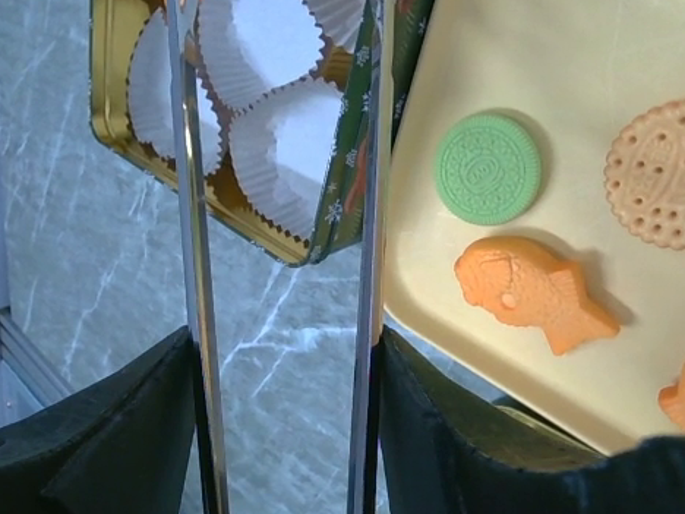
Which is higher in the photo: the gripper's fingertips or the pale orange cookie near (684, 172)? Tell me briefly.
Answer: In the photo, the pale orange cookie near (684, 172) appears higher than the gripper's fingertips.
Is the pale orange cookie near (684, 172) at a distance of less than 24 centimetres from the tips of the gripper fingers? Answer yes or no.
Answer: yes
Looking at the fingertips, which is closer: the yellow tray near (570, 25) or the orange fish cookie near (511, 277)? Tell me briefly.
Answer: Should be the orange fish cookie.
